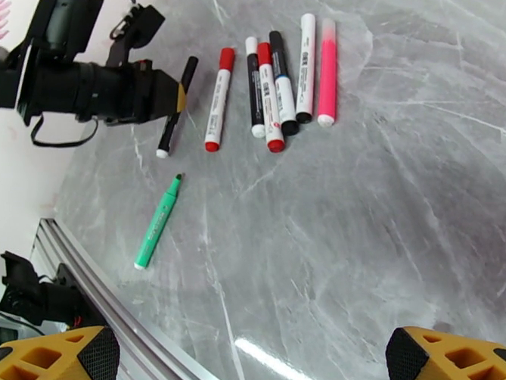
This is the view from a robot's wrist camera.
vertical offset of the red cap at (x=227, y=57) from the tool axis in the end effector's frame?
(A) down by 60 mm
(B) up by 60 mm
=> B
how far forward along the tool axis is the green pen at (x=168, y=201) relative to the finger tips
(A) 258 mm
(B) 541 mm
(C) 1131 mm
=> A
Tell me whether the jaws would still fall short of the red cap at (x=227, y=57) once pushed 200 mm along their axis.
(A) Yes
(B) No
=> A
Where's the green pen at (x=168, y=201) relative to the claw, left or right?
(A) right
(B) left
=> B
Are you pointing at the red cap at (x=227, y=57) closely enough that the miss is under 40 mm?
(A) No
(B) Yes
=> A
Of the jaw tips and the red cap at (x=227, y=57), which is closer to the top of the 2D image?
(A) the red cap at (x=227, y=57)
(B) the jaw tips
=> A
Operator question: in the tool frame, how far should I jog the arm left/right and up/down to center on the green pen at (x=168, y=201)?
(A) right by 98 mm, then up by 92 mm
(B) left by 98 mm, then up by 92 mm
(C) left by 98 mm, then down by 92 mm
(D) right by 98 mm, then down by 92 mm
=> C
